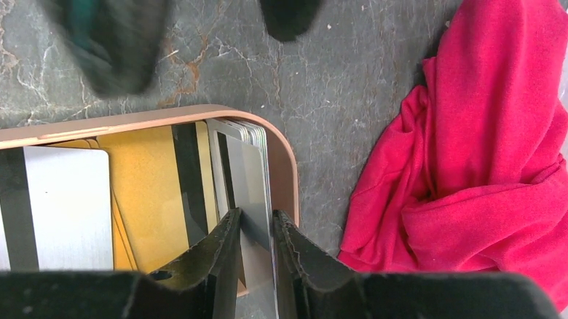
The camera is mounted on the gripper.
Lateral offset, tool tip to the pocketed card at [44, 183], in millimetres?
Left 97 mm.

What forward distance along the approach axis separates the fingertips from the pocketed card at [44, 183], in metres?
Around 0.007 m.

